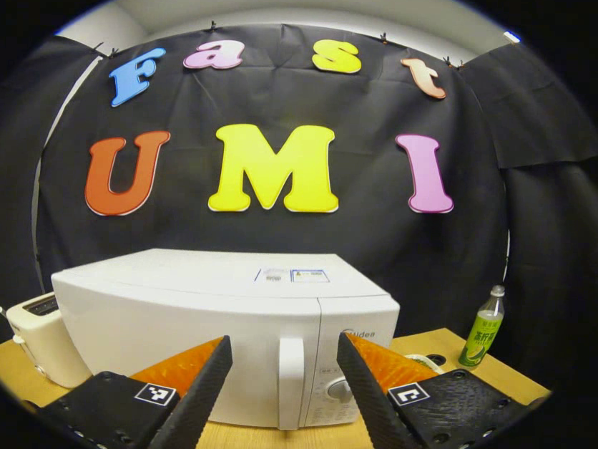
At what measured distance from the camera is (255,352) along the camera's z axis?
6.40 inches

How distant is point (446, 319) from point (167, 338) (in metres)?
0.794

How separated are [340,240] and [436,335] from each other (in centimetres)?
40.3

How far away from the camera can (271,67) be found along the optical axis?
1.983 ft

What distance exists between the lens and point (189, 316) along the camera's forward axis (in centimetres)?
15.4

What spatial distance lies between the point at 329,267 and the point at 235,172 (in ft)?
1.301

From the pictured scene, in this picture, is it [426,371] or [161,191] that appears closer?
[426,371]

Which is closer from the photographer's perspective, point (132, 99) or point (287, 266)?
point (287, 266)

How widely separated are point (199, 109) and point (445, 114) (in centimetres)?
85.5

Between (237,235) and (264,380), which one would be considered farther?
(237,235)

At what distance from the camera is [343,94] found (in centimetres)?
62.5

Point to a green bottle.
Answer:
[481, 328]

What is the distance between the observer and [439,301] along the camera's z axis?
0.590m

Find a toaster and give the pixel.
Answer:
(41, 337)

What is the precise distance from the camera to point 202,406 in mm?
62

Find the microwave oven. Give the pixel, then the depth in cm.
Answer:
(246, 347), 16.2 cm

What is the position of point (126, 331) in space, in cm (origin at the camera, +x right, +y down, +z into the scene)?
(-16.3, 11.2, 14.9)

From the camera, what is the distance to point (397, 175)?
594mm

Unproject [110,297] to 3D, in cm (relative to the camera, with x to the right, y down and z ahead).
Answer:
(-17.4, 7.3, 14.8)

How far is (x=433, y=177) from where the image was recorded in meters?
0.598
